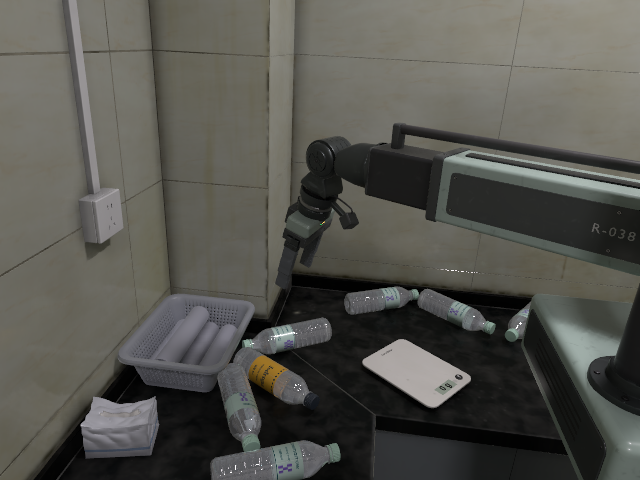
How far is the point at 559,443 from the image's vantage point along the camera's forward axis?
102.6cm

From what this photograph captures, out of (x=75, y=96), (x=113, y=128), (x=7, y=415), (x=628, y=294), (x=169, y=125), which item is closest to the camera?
(x=7, y=415)

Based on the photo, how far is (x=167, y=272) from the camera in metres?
1.30

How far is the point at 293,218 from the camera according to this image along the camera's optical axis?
87.3 centimetres

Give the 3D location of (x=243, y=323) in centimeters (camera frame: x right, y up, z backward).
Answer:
(-18.7, -20.4, -119.7)

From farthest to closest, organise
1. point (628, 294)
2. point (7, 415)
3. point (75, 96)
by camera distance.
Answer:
point (628, 294), point (75, 96), point (7, 415)

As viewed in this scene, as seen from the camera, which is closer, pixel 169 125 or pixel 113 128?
pixel 113 128

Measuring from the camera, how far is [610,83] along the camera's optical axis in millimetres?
1271

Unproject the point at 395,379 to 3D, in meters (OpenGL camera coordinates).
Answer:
(0.178, -0.328, -1.153)

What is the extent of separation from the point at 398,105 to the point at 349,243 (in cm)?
44.0

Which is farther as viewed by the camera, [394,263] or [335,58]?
[394,263]

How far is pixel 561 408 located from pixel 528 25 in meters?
1.06

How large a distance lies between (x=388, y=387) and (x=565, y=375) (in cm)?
67.0

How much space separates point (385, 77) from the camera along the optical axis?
4.392 feet

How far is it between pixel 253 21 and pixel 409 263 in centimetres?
83.8

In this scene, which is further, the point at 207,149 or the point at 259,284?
the point at 259,284

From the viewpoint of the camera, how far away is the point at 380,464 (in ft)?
3.75

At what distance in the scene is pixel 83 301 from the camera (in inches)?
36.58

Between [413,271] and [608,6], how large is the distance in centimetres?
86.1

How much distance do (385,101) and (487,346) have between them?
0.73m

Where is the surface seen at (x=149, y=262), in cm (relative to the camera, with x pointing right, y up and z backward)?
(-41.5, -5.5, -119.2)

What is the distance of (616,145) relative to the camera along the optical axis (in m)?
1.32

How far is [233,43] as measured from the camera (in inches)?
42.40
